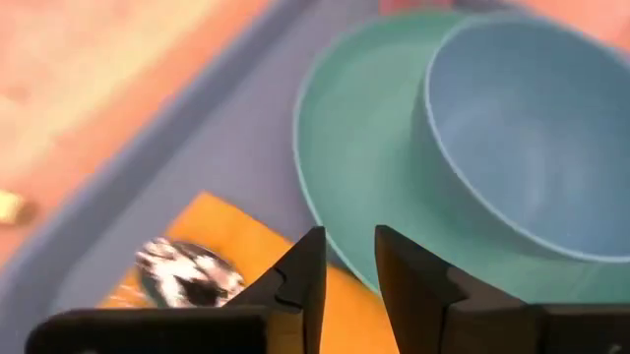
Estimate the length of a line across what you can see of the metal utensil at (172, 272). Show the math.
True size ≈ 5.5 cm
Edges: (138, 272), (237, 272)
Size in the image = 237 - 138 = 99 px
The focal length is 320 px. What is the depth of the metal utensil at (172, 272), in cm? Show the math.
Distance = focal length × true size / size in the image = 320 × 5.5 / 99 = 17.8 cm
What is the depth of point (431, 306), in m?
0.06
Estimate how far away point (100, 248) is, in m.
0.19
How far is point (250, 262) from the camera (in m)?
0.19
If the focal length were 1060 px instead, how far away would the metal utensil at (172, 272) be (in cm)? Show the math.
Distance = focal length × true size / size in the image = 1060 × 5.5 / 99 = 58.9 cm
